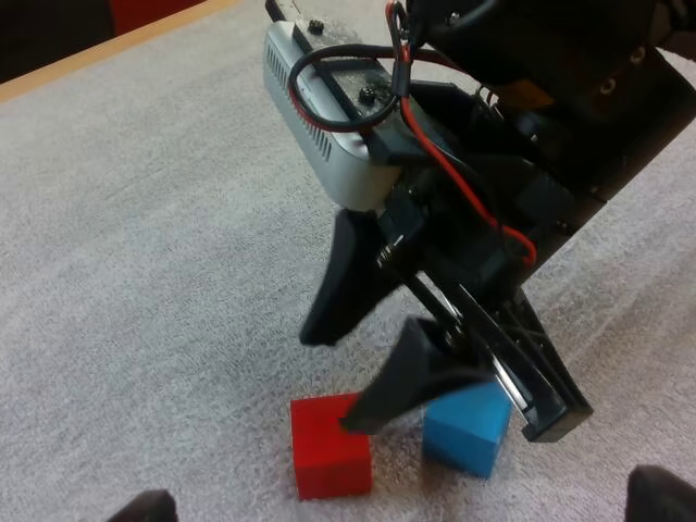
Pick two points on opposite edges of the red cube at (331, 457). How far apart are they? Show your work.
Real size ≈ 5.3 cm
Edge pixels: (325, 397), (336, 496)
Size in pixels = sqrt((336 - 325)^2 + (496 - 397)^2) = 100 px
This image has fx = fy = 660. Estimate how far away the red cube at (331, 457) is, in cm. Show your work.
Distance from the camera = focal length * real size / size in pixels = 660 * 5.3 / 100 = 35.0 cm
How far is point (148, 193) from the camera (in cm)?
55.0
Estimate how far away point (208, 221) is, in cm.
52.3
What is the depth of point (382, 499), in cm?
36.2
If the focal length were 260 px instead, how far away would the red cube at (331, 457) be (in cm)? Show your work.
Distance from the camera = focal length * real size / size in pixels = 260 * 5.3 / 100 = 13.8 cm
